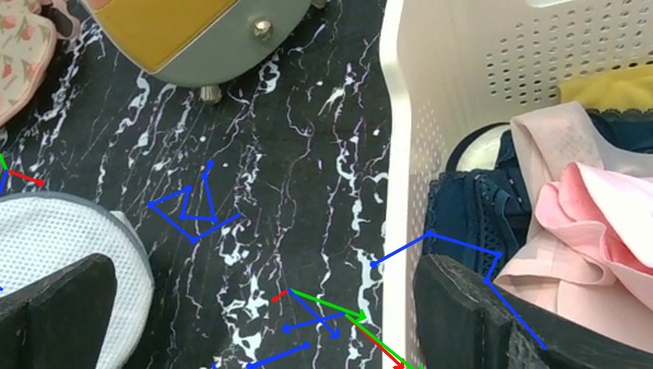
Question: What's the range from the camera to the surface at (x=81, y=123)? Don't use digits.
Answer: six hundred fifty-four millimetres

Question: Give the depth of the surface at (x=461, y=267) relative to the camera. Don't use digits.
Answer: one hundred twenty-nine millimetres

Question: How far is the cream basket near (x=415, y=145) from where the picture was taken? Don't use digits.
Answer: three hundred eighteen millimetres

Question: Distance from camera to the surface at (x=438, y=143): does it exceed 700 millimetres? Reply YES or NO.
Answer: NO

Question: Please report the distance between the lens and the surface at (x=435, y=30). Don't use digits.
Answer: three hundred thirty-eight millimetres

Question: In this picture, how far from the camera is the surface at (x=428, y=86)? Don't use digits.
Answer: three hundred forty-five millimetres

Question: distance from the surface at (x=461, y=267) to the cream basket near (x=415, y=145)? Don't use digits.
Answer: one hundred ninety-five millimetres

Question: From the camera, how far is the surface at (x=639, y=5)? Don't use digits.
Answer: three hundred forty-five millimetres

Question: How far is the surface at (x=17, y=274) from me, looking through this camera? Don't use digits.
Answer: three hundred eighty-four millimetres

